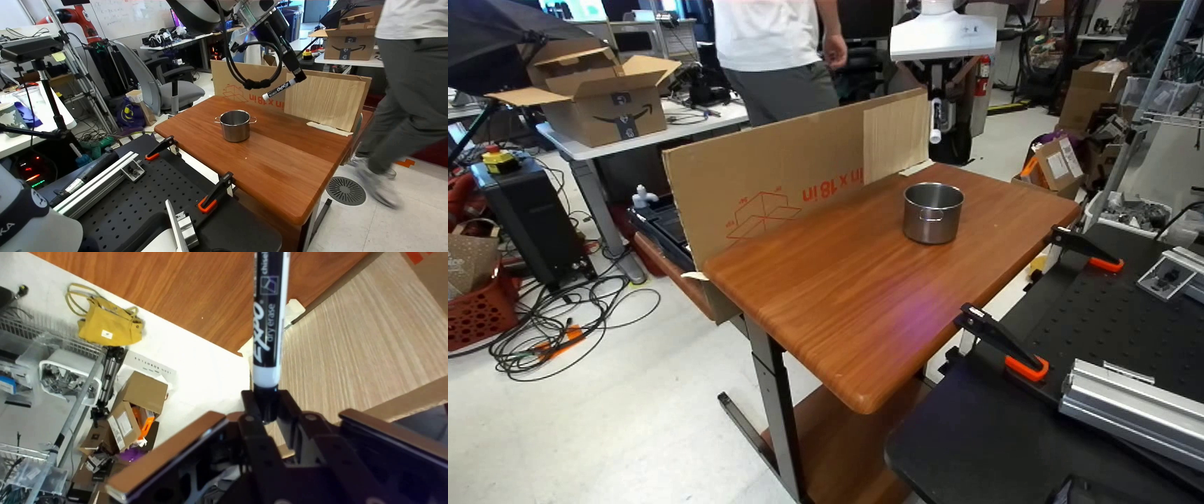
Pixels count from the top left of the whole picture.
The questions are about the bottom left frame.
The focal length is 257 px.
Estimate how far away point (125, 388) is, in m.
1.454
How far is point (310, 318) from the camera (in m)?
0.304
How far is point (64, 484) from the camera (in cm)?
105.7
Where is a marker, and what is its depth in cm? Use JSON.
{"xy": [268, 328], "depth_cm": 13.4}
